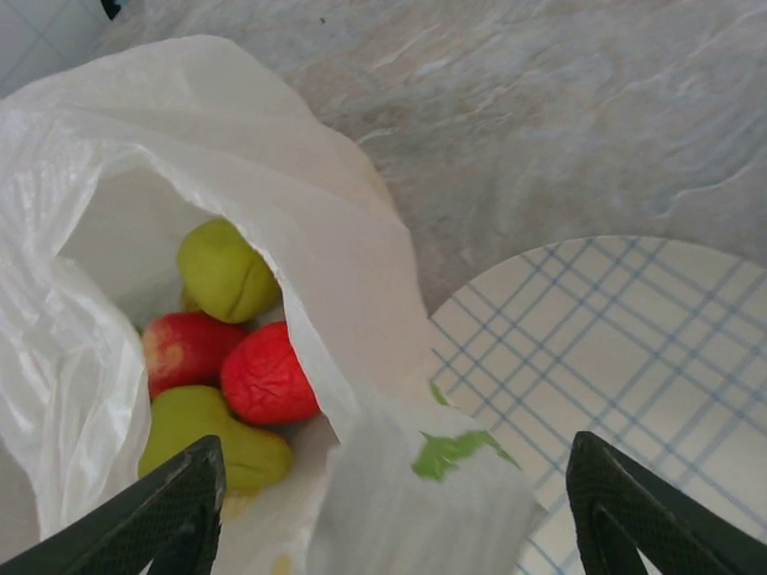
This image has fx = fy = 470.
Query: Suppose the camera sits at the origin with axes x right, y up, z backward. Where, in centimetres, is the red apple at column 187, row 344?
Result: (-12.9, -3.6, -30.0)
